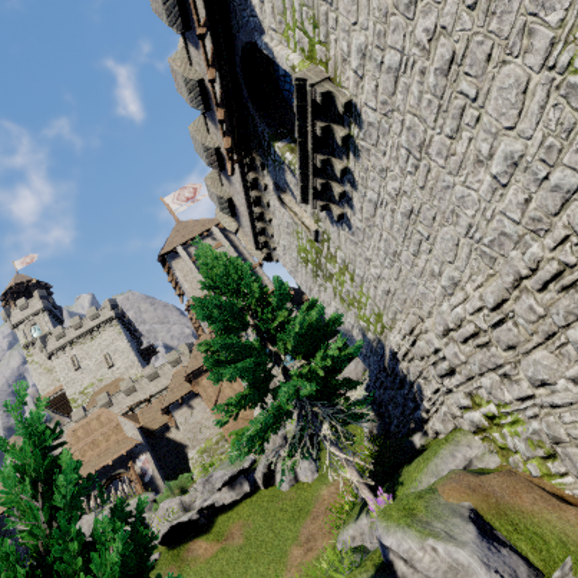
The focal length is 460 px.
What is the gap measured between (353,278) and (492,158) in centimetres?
771

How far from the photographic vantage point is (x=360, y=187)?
11065 mm

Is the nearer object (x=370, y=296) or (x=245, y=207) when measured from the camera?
(x=370, y=296)

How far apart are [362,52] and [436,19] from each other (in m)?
2.00

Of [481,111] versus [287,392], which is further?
[287,392]

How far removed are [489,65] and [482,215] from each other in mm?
2585

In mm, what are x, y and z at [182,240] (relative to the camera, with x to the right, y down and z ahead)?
(-8969, -4195, 38529)

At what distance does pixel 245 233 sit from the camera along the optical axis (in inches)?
861

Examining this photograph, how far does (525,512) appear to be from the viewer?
7431 millimetres

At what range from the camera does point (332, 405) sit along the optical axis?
13136mm

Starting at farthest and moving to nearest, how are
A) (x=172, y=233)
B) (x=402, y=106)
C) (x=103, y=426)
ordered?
(x=172, y=233), (x=103, y=426), (x=402, y=106)

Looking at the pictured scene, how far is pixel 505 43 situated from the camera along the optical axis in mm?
5892

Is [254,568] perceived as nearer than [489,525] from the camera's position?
No

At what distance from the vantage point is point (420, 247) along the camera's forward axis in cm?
1023

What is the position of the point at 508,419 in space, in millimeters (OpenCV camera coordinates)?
(4401, 2597, 9357)

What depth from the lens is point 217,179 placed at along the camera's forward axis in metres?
21.0

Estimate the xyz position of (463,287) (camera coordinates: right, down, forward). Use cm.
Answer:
(366, -5, 965)

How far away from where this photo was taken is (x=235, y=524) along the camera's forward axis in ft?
66.7

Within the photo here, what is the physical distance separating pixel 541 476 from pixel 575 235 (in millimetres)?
5151

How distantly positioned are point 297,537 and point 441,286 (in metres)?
12.2

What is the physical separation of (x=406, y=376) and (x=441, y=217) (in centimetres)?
607

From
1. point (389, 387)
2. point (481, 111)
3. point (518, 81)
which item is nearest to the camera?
point (518, 81)

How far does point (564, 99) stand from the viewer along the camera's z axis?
5.64m
